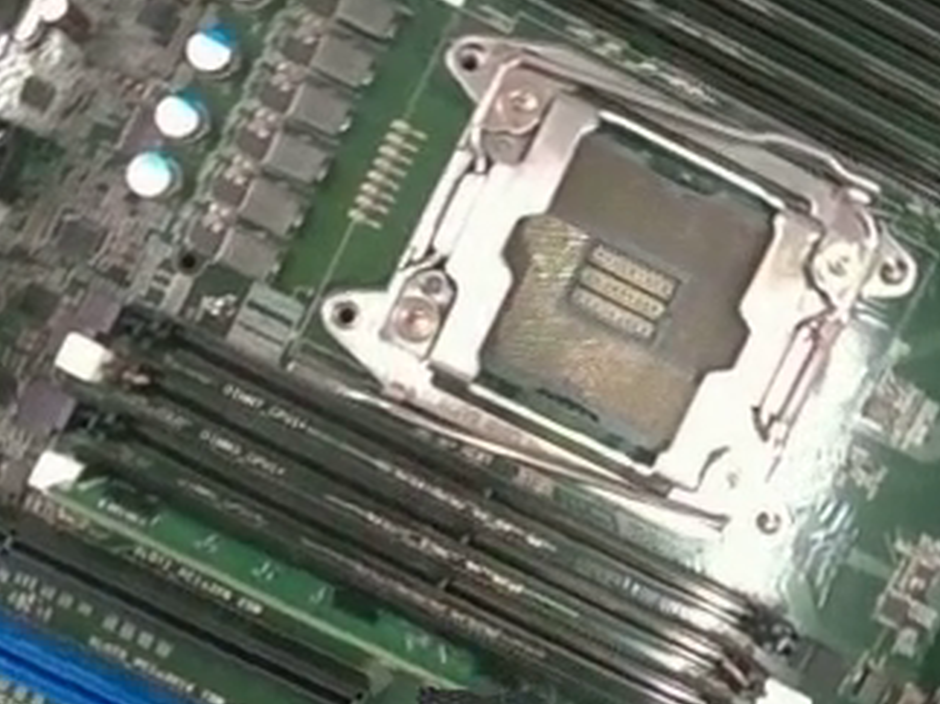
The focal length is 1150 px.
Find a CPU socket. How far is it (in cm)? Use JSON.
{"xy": [624, 289], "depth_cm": 22.6}
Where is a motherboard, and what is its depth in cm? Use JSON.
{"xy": [470, 231], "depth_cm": 21.8}
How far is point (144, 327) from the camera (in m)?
0.214
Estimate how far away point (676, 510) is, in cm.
22.8
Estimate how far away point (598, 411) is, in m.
0.226
